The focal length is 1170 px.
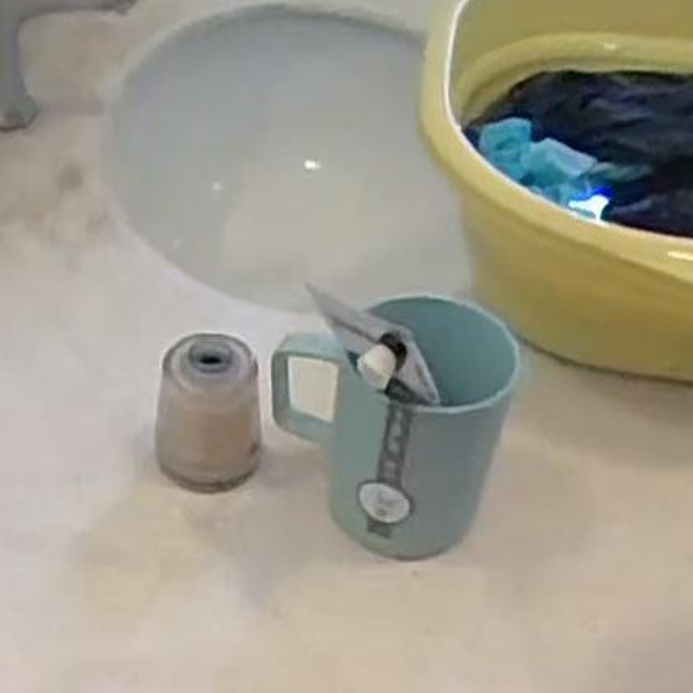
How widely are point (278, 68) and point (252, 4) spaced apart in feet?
0.253

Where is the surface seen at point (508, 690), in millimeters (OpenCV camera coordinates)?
(72, 154, 528)

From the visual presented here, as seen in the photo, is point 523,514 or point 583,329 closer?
point 523,514

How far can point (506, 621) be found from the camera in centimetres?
55.6

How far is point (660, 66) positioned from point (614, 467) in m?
0.336

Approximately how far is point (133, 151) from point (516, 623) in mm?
562

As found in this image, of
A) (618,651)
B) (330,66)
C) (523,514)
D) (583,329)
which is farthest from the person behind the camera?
(330,66)

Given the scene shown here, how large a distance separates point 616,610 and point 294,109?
22.90 inches

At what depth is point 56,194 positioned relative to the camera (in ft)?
2.565

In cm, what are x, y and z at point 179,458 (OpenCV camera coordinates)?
(-8.4, 5.7, 58.1)

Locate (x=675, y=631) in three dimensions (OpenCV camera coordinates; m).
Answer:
(0.150, 0.132, 0.555)

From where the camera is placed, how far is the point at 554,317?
70.0 cm

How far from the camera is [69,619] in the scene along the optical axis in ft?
1.749

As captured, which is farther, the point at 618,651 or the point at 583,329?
the point at 583,329

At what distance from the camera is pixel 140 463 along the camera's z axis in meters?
0.609

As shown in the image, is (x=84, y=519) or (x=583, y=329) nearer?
(x=84, y=519)

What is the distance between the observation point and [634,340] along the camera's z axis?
66.6cm

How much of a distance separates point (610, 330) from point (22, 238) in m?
0.368

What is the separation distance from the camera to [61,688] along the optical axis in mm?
503

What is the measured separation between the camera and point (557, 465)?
631mm

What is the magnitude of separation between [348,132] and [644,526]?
523 millimetres

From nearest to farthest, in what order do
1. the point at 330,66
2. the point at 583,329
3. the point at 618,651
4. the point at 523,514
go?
1. the point at 618,651
2. the point at 523,514
3. the point at 583,329
4. the point at 330,66

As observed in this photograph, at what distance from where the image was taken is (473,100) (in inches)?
31.58
